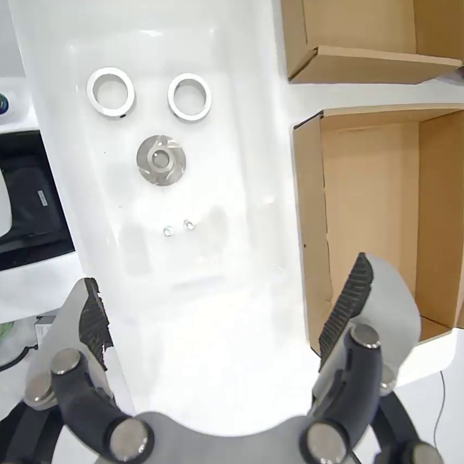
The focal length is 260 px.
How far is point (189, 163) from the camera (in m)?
0.31
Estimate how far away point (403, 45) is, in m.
0.32
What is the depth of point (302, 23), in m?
0.25
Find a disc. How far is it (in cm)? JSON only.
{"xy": [161, 160], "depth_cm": 29.2}
